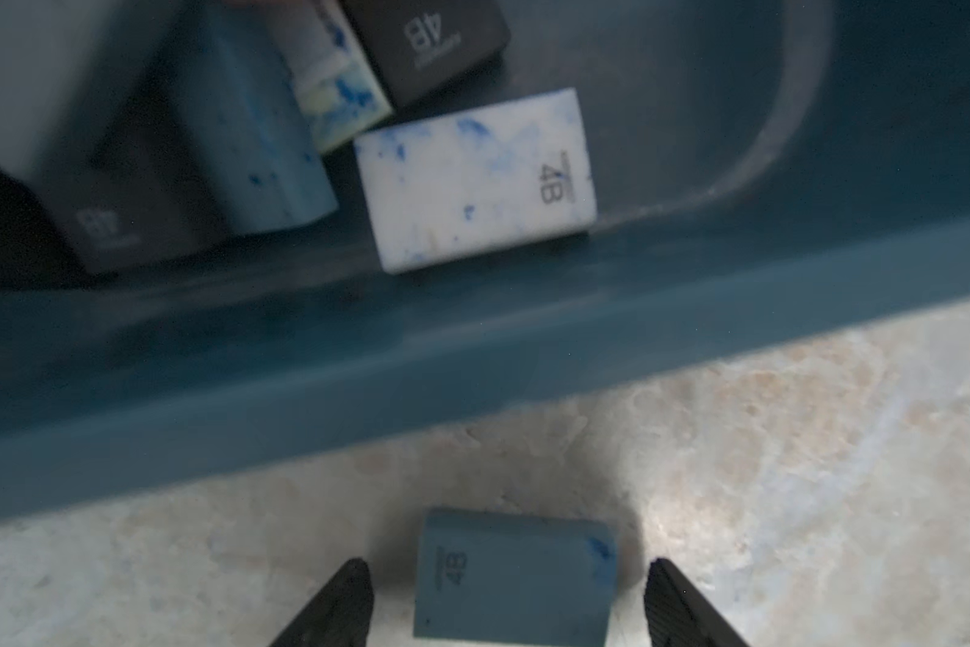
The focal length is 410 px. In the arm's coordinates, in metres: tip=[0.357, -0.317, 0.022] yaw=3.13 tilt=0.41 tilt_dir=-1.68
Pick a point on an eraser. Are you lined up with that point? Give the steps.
Eraser: at (515, 578)
Spot straight below the gripper: (512, 574)
Offset right in the picture: about 0.001 m
Offset up in the picture: about 0.001 m
Picture right, in the arm's axes = (cos(yaw), sin(yaw)) = (cos(3.13), sin(3.13)) = (-1.000, 0.012)
Picture up, in the arm's axes = (-sin(yaw), cos(yaw)) = (-0.012, -1.000)
Move = offset right * picture right + offset up * picture up = 0.001 * (-1.000, 0.012) + 0.001 * (-0.012, -1.000) = (-0.001, -0.001) m
Goal = tip + move = (0.357, -0.317) + (-0.001, -0.001) = (0.356, -0.318) m
Length of the move = sqrt((-0.001)^2 + (-0.001)^2) = 0.001 m
Lined up (within 0.02 m)? 0.001 < 0.02, so yes
